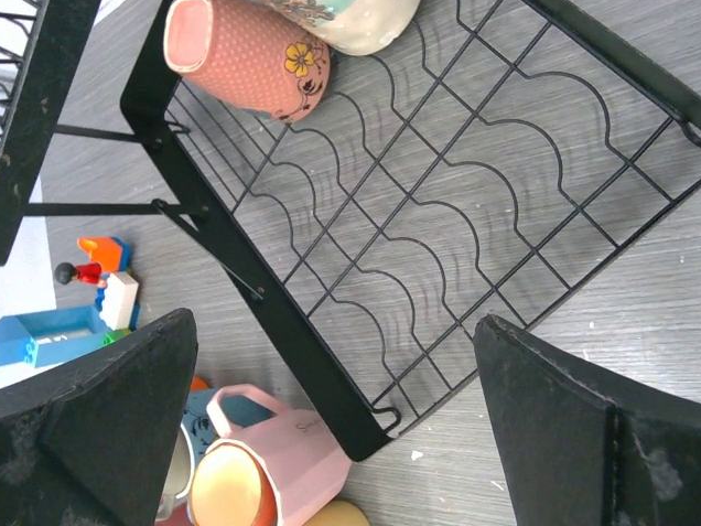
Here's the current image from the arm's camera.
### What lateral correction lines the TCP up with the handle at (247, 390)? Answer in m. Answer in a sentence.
To be in line with the handle at (247, 390), the fingertips should slide 0.076 meters left.

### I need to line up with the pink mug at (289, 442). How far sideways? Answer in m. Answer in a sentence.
Measured sideways from the fingers, the position of the pink mug at (289, 442) is 0.037 meters left.

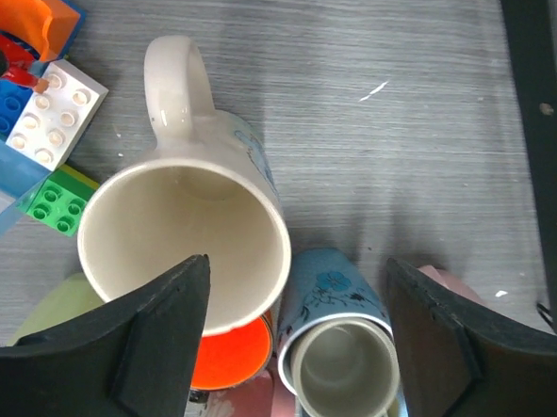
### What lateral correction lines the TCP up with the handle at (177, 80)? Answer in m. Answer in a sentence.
To be in line with the handle at (177, 80), the fingertips should slide 0.050 meters left.

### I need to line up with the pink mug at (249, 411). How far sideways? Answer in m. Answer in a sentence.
Measured sideways from the fingers, the position of the pink mug at (249, 411) is 0.039 meters left.

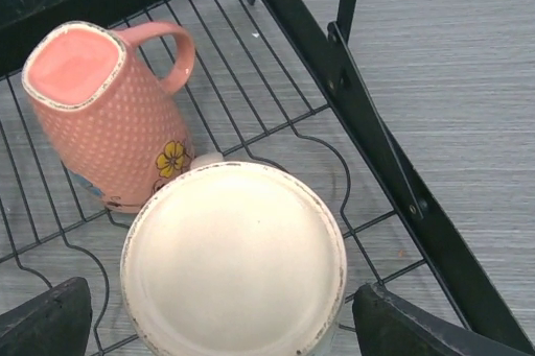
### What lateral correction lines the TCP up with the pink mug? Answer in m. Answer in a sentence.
To be in line with the pink mug, the fingertips should slide 0.056 meters left.

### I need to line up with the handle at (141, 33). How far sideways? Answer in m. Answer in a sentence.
Measured sideways from the fingers, the position of the handle at (141, 33) is 0.045 meters left.

